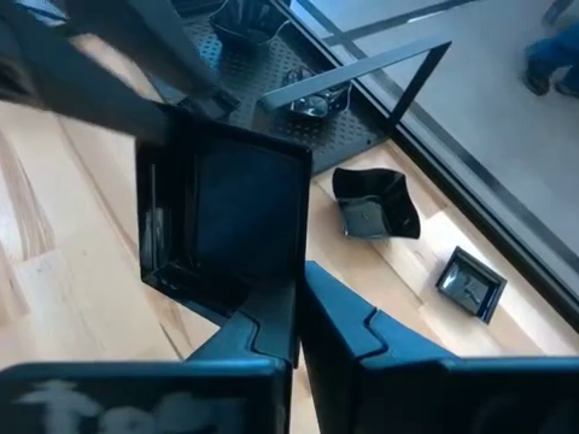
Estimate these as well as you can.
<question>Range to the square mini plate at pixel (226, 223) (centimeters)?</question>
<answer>12.1 cm.</answer>
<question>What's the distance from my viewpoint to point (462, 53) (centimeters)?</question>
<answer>222.6 cm.</answer>
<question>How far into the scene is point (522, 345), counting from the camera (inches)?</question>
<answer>16.2 in.</answer>
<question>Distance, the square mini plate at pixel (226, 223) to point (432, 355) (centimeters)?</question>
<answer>7.5 cm.</answer>
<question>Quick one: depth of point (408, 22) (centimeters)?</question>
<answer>228.5 cm.</answer>
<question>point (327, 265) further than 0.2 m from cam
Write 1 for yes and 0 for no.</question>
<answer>1</answer>
